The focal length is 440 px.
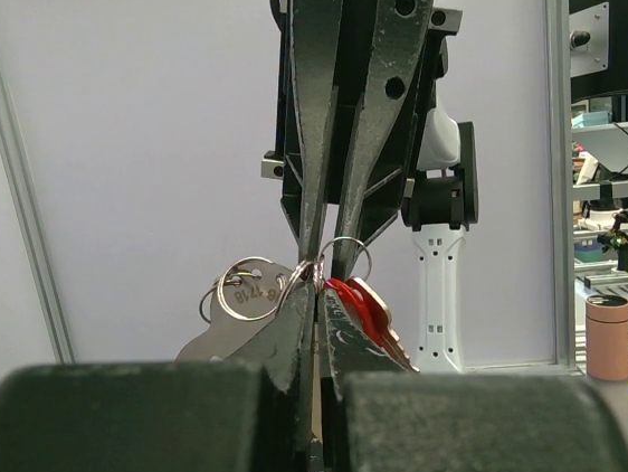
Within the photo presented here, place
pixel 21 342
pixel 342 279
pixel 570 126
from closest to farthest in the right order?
pixel 342 279, pixel 570 126, pixel 21 342

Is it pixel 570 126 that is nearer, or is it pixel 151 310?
pixel 570 126

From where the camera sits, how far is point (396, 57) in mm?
173

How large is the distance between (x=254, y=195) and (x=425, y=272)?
1.345 ft

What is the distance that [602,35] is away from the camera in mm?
785

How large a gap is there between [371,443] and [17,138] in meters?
1.049

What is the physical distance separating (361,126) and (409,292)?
27.54 inches

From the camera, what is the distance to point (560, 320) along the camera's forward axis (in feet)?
2.548

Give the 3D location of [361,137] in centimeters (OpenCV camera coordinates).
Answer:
(1.8, -3.7, 16.5)

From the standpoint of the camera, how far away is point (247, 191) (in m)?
0.832

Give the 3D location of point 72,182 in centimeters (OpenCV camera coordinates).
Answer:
(-48.6, -10.7, 88.2)

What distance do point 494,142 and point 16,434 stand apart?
0.811 metres

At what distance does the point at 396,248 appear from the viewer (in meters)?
0.816

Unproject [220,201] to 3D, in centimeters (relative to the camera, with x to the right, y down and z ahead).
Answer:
(-17.9, -6.5, 84.3)

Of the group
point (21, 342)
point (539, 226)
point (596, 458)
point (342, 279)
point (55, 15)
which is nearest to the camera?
point (596, 458)

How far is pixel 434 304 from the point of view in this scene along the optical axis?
516 mm

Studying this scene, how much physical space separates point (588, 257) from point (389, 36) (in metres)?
1.459

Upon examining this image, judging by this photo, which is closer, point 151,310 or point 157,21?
point 157,21

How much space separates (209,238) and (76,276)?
0.313 metres

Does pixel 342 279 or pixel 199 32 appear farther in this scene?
pixel 199 32

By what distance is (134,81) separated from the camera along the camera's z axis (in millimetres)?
824

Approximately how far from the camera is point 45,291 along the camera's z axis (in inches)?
36.35

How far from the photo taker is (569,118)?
71.2 cm
